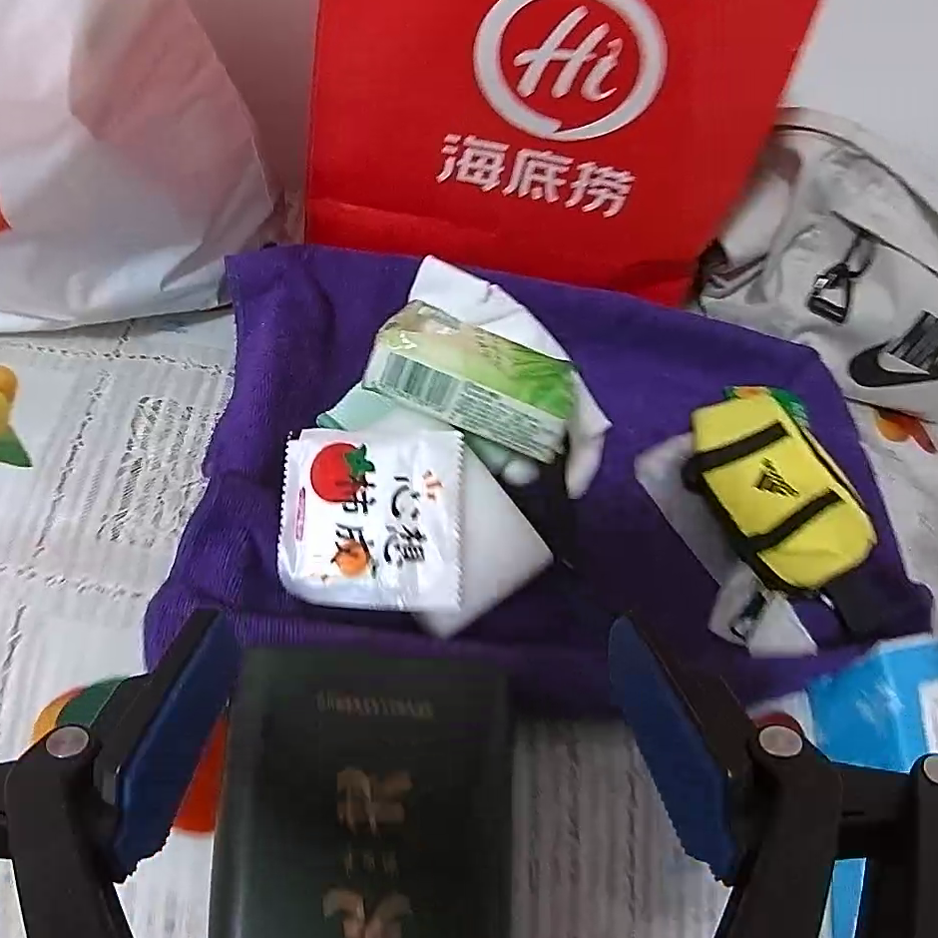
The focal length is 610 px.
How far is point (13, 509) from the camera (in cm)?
22.0
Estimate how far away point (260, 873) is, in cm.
12.1
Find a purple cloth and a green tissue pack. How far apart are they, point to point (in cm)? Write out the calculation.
Purple cloth: pixel (308, 306), depth ≈ 27.3 cm
Green tissue pack: pixel (441, 365), depth ≈ 20.9 cm
Offset across the image ≈ 7.0 cm
Depth offset = 27.3 - 20.9 = 6.4 cm
Straight-line distance = √(offset across the image² + depth offset²) = √(7.0² + 6.4²) = 9.5 cm
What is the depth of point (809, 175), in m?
0.281
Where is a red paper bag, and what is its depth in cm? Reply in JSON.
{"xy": [563, 23], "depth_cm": 20.9}
